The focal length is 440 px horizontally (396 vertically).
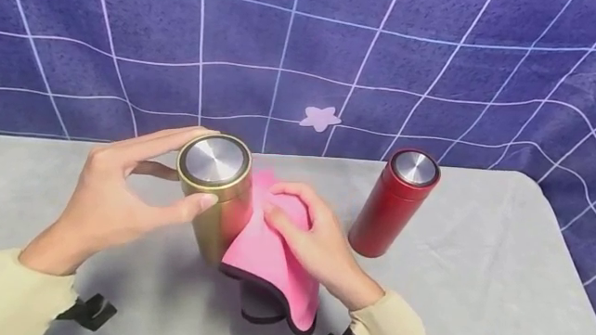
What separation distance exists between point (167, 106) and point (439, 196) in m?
0.466

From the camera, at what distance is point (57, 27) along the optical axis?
541mm

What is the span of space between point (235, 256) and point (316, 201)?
108 millimetres

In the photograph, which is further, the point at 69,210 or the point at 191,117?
the point at 191,117

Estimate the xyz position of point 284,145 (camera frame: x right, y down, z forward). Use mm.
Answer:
(-23, -42, 746)

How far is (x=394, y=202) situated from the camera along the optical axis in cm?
55.0

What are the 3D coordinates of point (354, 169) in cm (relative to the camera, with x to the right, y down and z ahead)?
(9.6, 0.3, 75.5)

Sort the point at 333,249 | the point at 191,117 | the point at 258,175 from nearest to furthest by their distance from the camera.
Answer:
the point at 333,249, the point at 258,175, the point at 191,117

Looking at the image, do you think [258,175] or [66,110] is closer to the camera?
[258,175]

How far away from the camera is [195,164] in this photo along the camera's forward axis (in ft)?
1.252

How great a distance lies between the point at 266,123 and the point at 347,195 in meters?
0.185

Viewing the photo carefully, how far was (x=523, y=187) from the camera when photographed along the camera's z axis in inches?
30.48

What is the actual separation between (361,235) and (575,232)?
374mm

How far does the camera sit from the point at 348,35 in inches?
20.47

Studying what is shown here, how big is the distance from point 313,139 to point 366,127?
0.091 metres

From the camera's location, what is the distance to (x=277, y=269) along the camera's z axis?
0.473 m

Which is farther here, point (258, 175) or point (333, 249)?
point (258, 175)

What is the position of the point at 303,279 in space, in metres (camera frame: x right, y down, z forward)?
(0.007, 0.137, 0.514)

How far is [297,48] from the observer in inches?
21.68

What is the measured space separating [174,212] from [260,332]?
297 mm

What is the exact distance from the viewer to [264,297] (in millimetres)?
485

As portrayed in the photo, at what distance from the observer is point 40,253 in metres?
0.373

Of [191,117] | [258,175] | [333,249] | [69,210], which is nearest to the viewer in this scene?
[69,210]
